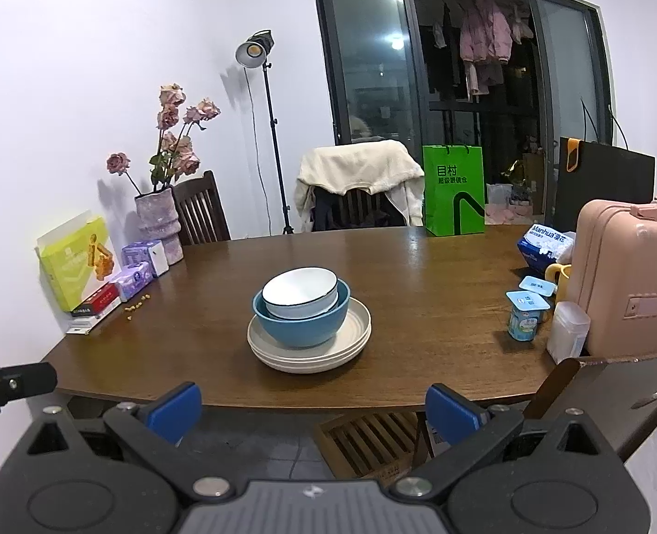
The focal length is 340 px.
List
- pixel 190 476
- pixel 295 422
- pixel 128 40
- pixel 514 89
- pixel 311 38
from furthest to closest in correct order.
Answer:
pixel 514 89, pixel 311 38, pixel 295 422, pixel 128 40, pixel 190 476

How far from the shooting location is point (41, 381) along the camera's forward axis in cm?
13.9

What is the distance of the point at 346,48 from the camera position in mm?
2129

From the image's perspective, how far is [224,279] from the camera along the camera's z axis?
868 millimetres

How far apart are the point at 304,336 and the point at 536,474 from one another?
44.3 centimetres

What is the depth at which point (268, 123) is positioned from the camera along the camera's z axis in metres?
2.065

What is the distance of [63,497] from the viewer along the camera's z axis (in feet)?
0.118

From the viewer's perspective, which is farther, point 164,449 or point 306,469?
point 306,469

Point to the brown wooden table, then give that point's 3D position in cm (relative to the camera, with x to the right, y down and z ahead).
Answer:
(429, 285), at (21.9, 3.8, 72.3)

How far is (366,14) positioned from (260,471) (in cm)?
282.2

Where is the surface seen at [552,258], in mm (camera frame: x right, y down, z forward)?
(475, -30, 622)

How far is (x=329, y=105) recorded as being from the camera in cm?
218.8

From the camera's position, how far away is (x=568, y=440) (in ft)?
0.218

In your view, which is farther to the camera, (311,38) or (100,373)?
(311,38)

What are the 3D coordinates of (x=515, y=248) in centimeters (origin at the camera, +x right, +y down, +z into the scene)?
(53.5, -6.6, 88.8)

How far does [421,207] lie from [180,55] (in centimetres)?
148.8

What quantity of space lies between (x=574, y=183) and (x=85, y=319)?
1.233 m

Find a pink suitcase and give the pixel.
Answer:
(628, 276)

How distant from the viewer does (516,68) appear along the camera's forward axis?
3238 millimetres

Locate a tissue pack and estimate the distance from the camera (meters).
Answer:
(545, 246), 0.656 meters

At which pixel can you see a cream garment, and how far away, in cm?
(360, 170), 175.8 cm

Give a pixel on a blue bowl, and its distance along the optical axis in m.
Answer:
(309, 327), 0.472 m
